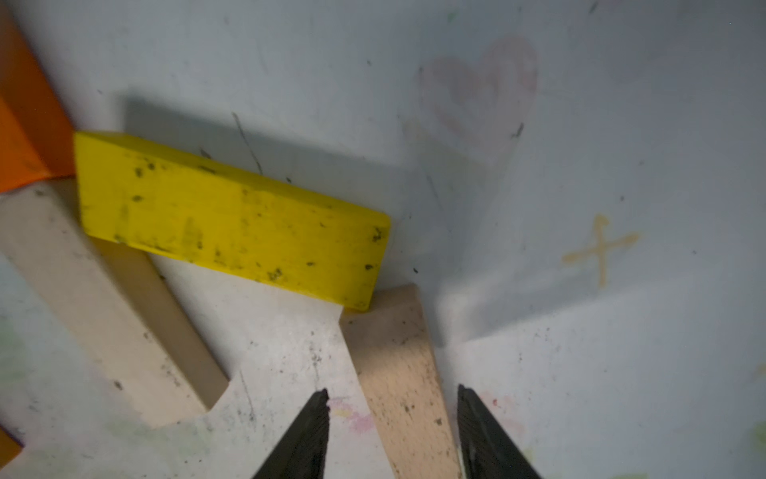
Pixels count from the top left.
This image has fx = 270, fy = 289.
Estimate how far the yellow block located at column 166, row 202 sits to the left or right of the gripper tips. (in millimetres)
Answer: left: 67mm
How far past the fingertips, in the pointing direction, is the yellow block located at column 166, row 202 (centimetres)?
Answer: about 1.5cm
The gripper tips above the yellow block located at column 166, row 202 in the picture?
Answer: no
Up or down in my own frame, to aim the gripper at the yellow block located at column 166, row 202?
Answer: up
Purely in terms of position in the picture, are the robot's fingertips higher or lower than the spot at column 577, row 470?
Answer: higher
